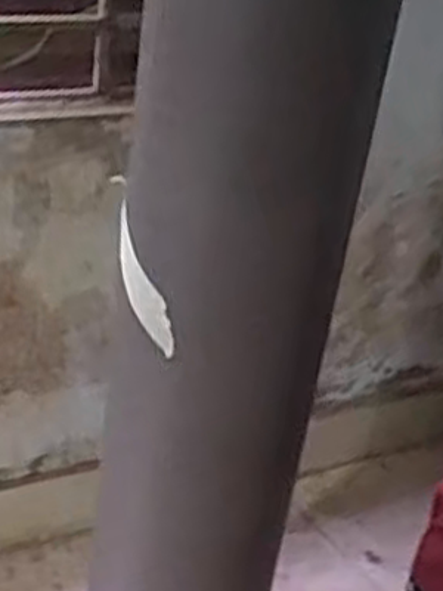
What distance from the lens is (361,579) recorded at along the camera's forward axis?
2.050m

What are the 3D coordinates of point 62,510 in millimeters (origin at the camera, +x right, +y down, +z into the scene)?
(-305, 414, 1966)

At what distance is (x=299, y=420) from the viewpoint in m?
1.392

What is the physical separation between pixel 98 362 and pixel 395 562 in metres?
0.746

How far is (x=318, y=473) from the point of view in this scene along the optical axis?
2292mm

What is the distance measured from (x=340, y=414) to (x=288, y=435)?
38.69 inches

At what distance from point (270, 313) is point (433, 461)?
4.763ft

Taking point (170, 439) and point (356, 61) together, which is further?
point (170, 439)

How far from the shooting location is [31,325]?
1786 mm

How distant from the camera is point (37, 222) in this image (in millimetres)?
1698

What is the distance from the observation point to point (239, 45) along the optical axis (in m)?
0.980

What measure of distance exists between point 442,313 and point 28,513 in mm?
1047

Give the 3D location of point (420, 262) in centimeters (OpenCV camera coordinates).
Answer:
(42.6, -6.8, 231.8)

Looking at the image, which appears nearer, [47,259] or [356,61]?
[356,61]

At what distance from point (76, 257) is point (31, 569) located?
59.7cm

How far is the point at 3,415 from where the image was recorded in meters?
1.813

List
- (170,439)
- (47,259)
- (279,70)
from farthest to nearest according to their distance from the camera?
(47,259)
(170,439)
(279,70)

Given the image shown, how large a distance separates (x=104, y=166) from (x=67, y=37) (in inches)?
8.22

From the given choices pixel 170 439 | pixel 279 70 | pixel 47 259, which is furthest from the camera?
pixel 47 259

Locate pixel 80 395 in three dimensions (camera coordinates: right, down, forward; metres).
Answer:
(-0.260, 0.183, 1.901)

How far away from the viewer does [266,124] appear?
1.061 metres

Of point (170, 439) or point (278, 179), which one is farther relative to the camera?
point (170, 439)

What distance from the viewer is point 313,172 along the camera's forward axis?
1.160 metres
